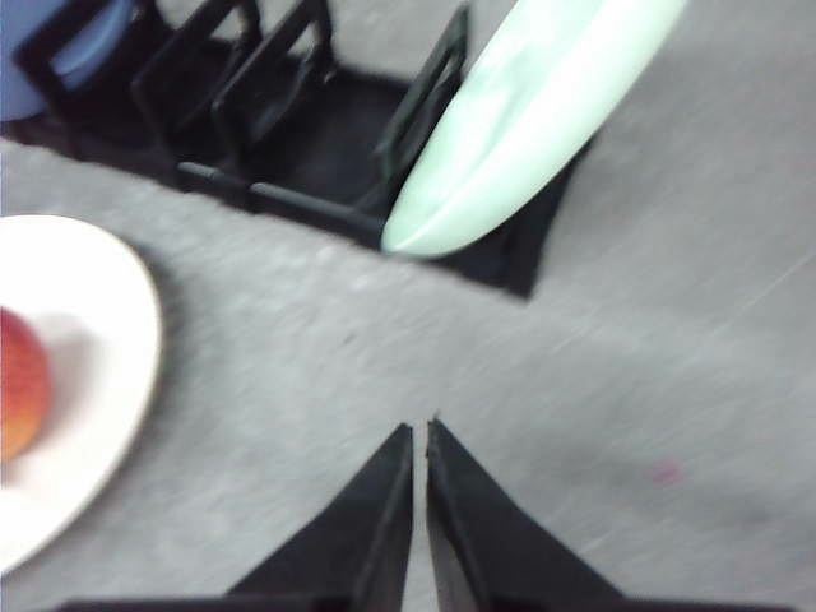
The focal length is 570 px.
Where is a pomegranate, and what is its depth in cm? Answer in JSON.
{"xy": [19, 383], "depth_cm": 25.1}
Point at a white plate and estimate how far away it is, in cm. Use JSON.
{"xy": [109, 319], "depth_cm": 31.1}
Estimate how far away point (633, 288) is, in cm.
29.2
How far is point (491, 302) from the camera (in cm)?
29.5
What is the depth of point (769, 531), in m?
0.23
